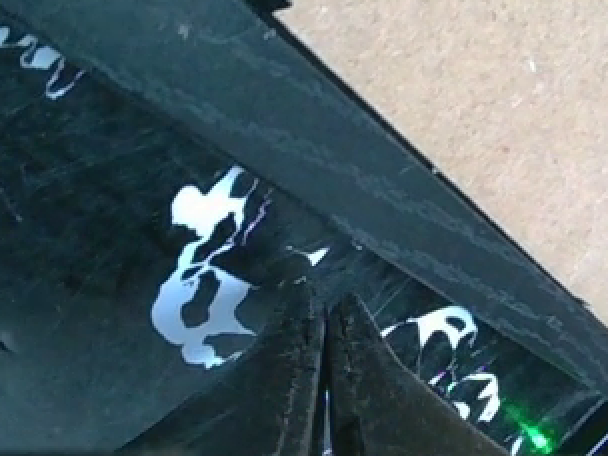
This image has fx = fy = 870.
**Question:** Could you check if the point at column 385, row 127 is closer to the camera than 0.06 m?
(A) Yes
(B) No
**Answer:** B

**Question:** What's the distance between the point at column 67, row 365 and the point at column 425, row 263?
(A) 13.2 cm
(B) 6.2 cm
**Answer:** B

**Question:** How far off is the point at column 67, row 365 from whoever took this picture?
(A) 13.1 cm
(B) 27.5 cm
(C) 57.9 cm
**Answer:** A

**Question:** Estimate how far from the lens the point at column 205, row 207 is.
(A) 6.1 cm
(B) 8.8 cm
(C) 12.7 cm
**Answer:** C

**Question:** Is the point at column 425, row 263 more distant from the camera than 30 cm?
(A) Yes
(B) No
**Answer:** B

